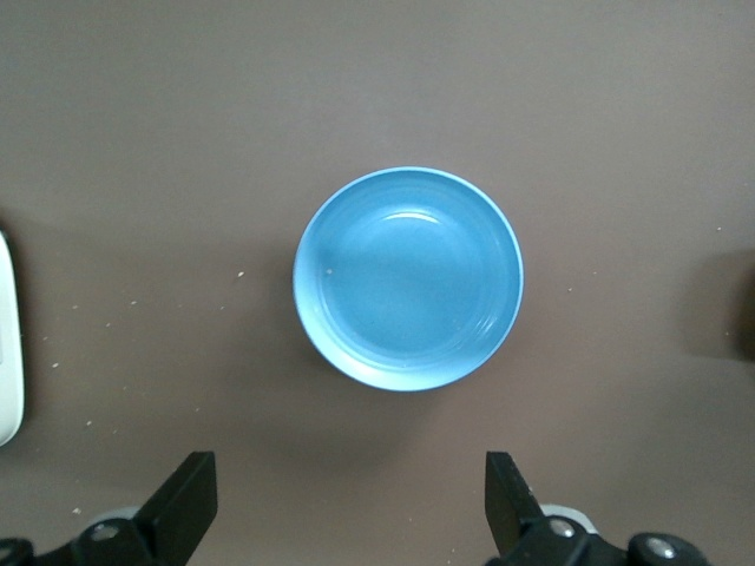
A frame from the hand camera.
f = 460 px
To fit around the blue plate at (409, 274), the fingers should spread 198 millimeters.
